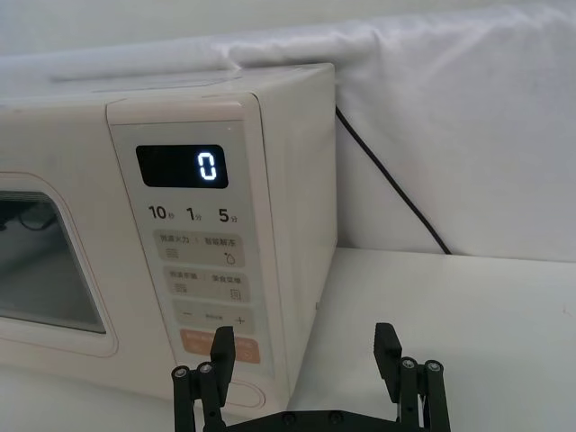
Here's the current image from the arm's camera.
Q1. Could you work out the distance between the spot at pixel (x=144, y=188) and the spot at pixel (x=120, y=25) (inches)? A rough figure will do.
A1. 20 in.

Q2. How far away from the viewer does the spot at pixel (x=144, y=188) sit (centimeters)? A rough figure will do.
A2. 20 cm.

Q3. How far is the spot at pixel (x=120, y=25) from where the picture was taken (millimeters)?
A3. 561 mm.

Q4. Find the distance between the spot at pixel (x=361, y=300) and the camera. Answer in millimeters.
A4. 414 mm.

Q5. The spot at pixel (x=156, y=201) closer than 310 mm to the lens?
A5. Yes.

